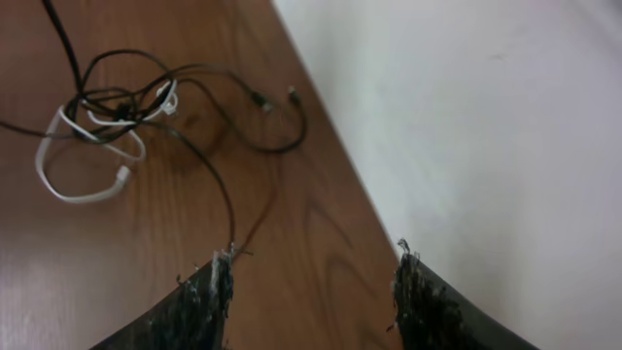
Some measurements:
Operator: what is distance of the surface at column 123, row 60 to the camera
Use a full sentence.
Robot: The distance from the camera to the surface at column 123, row 60 is 0.518 metres.
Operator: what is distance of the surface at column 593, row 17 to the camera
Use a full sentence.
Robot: The distance from the camera to the surface at column 593, row 17 is 0.231 metres.
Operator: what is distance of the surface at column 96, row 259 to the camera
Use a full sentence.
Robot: The distance from the camera to the surface at column 96, row 259 is 0.386 metres.
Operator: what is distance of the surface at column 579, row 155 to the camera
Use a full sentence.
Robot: The distance from the camera to the surface at column 579, row 155 is 0.253 metres.
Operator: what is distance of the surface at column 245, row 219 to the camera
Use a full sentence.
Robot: The distance from the camera to the surface at column 245, row 219 is 0.460 metres.
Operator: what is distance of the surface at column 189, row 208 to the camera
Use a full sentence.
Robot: The distance from the camera to the surface at column 189, row 208 is 0.444 metres.
